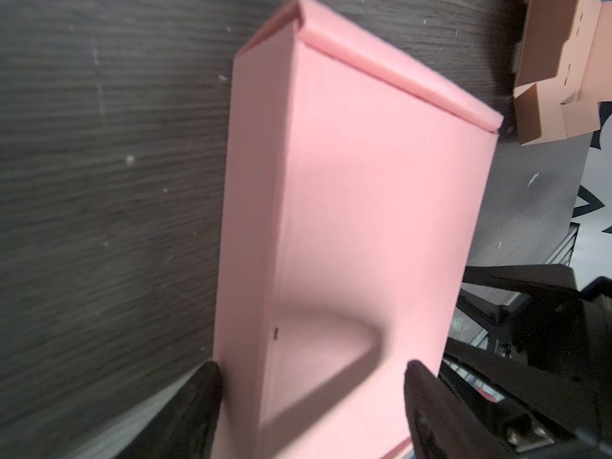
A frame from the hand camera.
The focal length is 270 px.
end effector lateral offset to the flat tan cardboard blank at (578, 61) (cm) = 30.7 right
the flat tan cardboard blank at (578, 61) depth (cm) = 29.9
